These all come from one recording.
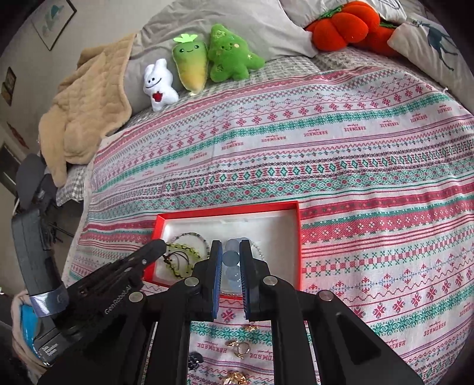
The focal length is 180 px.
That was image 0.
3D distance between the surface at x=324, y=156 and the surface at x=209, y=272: 23.7 cm.
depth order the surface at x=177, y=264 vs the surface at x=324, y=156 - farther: The surface at x=324, y=156.
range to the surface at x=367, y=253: 15.0 cm.
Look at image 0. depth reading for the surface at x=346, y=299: 14.0 cm.
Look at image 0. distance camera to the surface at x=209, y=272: 8.4 cm.
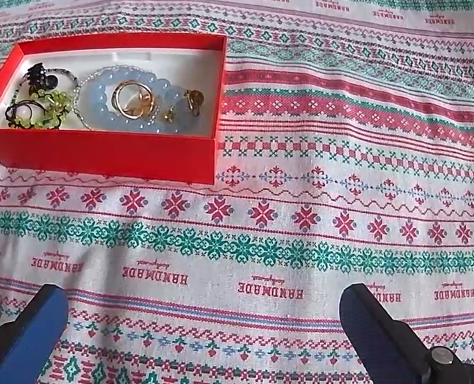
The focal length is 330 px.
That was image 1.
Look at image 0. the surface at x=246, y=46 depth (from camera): 39.4 cm.
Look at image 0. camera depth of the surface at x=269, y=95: 30.9 cm.
